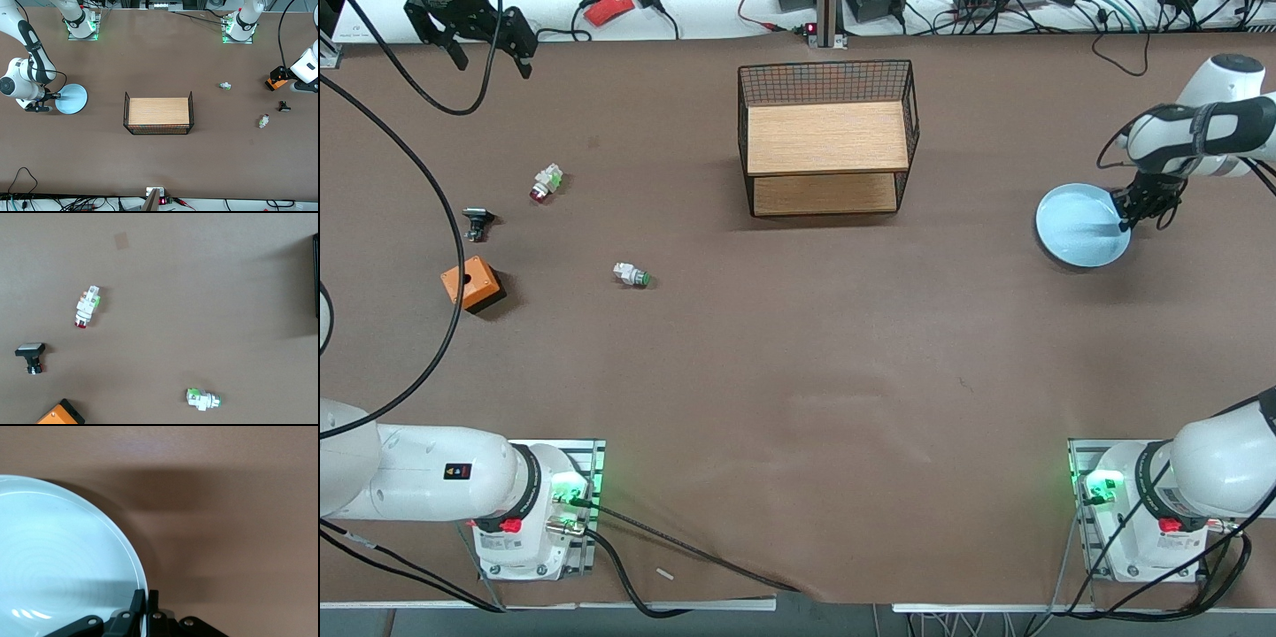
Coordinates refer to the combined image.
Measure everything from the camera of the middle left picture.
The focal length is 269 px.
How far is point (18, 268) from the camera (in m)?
0.527
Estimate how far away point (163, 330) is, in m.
0.529
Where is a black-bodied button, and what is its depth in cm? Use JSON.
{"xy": [32, 356], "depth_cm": 52.4}
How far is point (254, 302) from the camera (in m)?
0.506
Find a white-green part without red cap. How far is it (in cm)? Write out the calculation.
Location: (203, 399)
Edge pixels: (186, 397), (220, 403)
Size in the image = √((220 - 186)² + (403 - 397)²) = 35 px
Real size ≈ 6.9 cm
Depth = focal length · real size / size in the image = 269 · 6.9 / 35 = 53.0 cm
